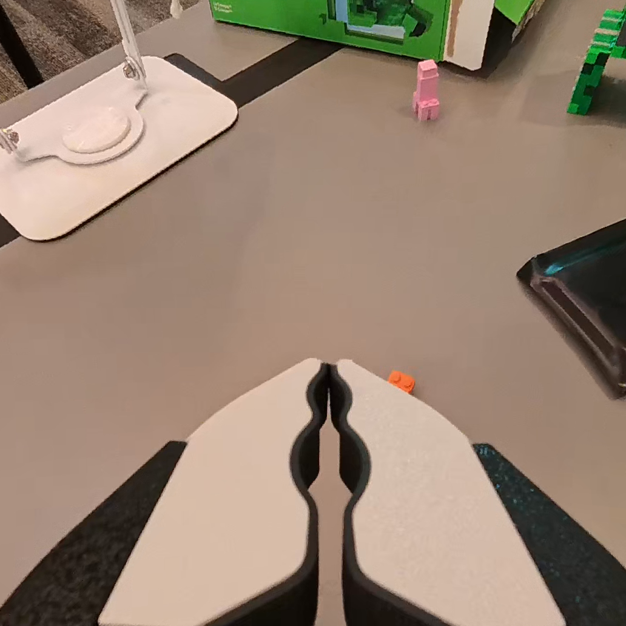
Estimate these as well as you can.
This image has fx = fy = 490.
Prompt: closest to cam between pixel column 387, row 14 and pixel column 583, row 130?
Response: pixel column 583, row 130

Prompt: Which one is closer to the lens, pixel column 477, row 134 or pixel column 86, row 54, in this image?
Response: pixel column 477, row 134

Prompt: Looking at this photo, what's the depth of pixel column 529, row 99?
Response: 19 inches

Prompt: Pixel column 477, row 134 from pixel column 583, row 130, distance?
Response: 3 inches

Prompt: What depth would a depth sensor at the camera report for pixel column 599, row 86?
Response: 19 inches

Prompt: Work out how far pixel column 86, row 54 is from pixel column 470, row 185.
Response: 80 inches

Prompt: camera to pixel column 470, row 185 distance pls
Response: 16 inches

